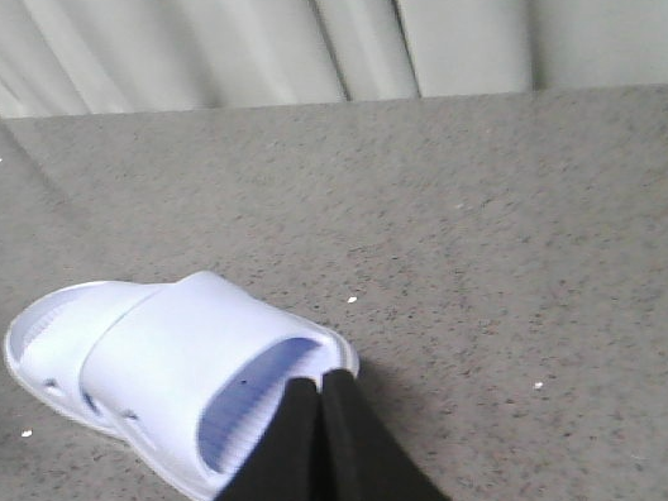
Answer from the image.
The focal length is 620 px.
Query: What depth does the camera see the point at (247,354) at in m?
Result: 0.277
Query: Between the point at (258,154) and the point at (247,354), how far is it in m?
Result: 0.326
Query: The point at (311,325) — depth in m?
Result: 0.302
Query: Estimate the distance from the camera to the point at (612,60). Measure in m.
Result: 0.468
